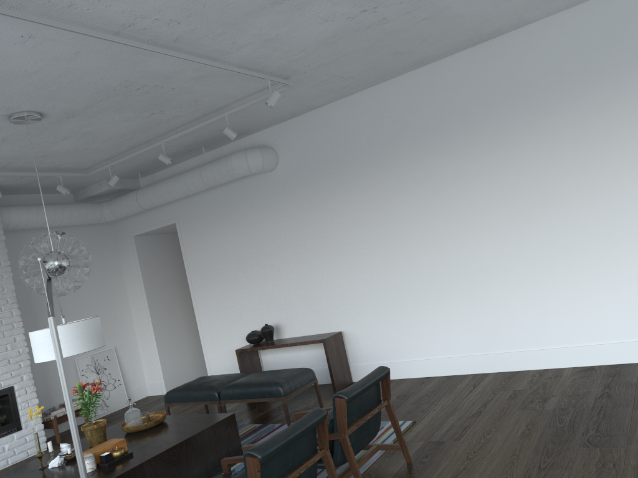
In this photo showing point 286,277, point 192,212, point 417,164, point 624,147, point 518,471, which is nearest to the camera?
point 518,471

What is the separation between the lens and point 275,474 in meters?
2.82

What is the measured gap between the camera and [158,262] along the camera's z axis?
342 inches

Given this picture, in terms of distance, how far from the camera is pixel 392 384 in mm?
5993

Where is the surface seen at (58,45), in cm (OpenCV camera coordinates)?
(-167, -125, 355)

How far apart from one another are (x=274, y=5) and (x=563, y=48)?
2854mm

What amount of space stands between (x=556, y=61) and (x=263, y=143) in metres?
3.43

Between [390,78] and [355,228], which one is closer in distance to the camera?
[390,78]

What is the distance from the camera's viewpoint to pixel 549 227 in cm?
521

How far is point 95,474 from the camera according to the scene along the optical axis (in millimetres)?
3800

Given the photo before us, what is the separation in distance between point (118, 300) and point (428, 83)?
18.4 feet

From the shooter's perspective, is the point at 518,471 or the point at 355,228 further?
the point at 355,228

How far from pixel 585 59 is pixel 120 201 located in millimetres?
6017

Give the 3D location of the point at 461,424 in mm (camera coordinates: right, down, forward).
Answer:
(1120, 1464, 4348)

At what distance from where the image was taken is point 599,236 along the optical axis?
16.4 ft

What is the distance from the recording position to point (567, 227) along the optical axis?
513cm

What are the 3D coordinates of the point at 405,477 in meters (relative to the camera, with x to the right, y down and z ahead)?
(0.57, 1.56, 3.63)

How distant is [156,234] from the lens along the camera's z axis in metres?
8.75

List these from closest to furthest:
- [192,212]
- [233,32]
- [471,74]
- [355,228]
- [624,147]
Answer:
[233,32]
[624,147]
[471,74]
[355,228]
[192,212]

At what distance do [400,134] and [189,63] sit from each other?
249 cm

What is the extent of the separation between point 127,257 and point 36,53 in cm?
523

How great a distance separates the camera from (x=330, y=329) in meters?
6.63

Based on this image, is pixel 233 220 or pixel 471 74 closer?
pixel 471 74
